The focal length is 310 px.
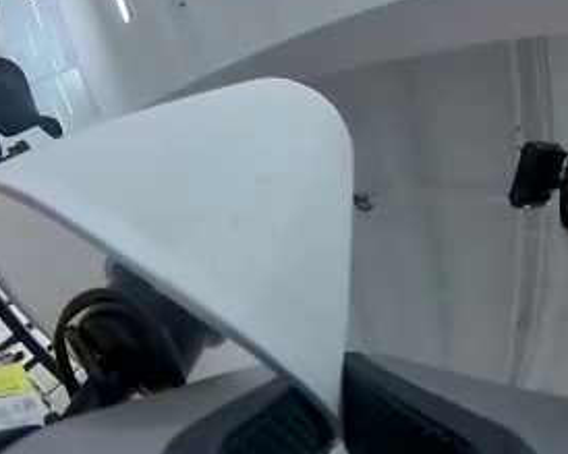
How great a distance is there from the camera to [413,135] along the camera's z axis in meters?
2.566

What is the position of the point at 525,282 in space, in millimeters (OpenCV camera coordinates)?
(2256, 574, 2444)

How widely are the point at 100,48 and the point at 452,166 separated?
17.634ft

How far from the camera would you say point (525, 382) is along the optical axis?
10.335ft

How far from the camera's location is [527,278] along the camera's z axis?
7.899 feet

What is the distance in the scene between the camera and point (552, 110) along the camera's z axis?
5.177 ft

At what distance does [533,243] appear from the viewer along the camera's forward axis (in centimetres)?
218.2

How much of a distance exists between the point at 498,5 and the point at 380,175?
7.883 feet

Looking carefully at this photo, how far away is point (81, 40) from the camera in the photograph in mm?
4113

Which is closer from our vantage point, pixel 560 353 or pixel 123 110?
pixel 560 353

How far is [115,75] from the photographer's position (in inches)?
180.54

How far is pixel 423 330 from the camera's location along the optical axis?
4.057 m

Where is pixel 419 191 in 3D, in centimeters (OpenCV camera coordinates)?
(131.9, -33.6, 285.3)

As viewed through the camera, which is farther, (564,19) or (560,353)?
(560,353)

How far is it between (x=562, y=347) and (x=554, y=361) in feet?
1.051

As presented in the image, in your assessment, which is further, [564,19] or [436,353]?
[436,353]

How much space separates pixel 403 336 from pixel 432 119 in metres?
3.408

